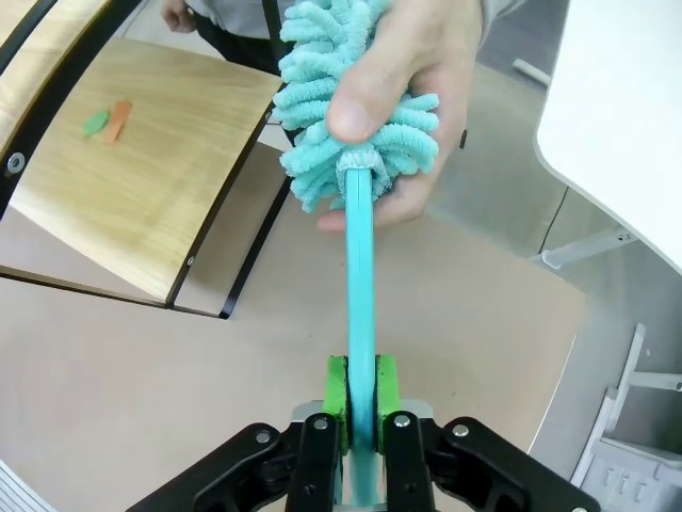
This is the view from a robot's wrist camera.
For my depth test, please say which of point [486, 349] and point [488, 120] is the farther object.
Point [488, 120]
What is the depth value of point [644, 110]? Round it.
19 in
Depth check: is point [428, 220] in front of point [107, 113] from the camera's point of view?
No
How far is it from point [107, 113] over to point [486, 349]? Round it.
18 in
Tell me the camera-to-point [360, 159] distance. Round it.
5 in
